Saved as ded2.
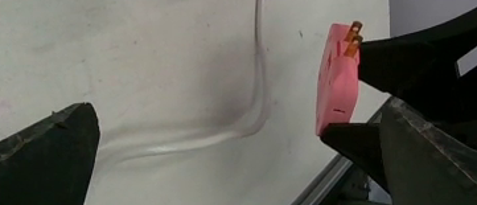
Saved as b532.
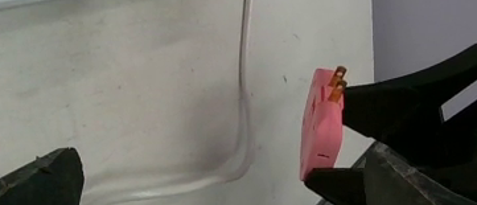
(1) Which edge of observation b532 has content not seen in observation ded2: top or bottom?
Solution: Top
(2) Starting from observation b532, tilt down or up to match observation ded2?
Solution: Down
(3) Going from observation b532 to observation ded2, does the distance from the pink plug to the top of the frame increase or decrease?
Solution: Decrease
